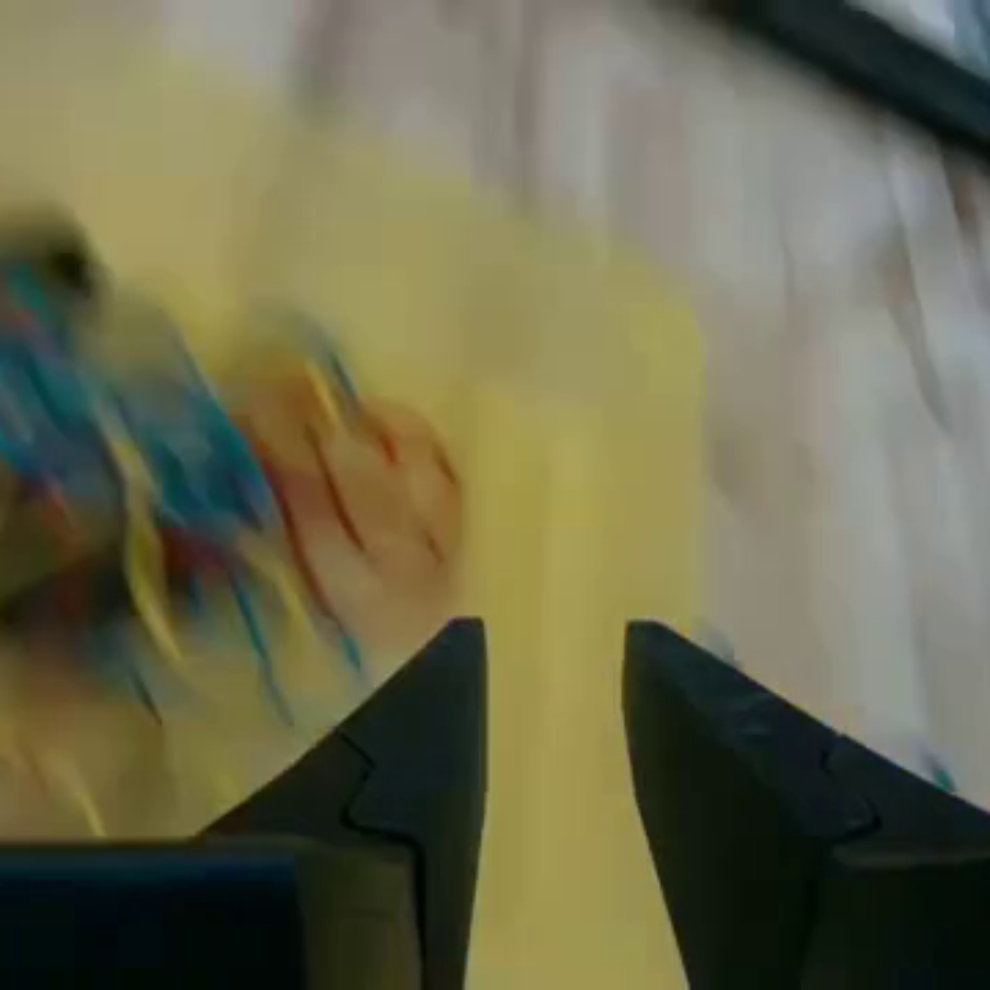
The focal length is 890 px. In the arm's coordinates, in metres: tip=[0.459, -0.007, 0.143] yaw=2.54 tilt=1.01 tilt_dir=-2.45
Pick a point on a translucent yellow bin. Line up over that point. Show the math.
Translucent yellow bin: pixel (246, 207)
Going straight down, the gripper lands at: (305, 865)
Error right in the picture ≈ -0.046 m
Error up in the picture ≈ 0.191 m
Picture right, in the arm's axes = (cos(yaw), sin(yaw)) = (cos(2.54), sin(2.54)) = (-0.824, 0.566)
Picture up, in the arm's axes = (-sin(yaw), cos(yaw)) = (-0.566, -0.824)
Move = error right × picture right + error up × picture up = -0.046 × (-0.824, 0.566) + 0.191 × (-0.566, -0.824) = (-0.070, -0.183) m
Target = tip + move = (0.459, -0.007) + (-0.070, -0.183) = (0.389, -0.190) m
Distance to move = √((-0.070)² + (-0.183)²) = 0.196 m
Lined up already (within 0.02 m)? 0.196 ≥ 0.02, so no
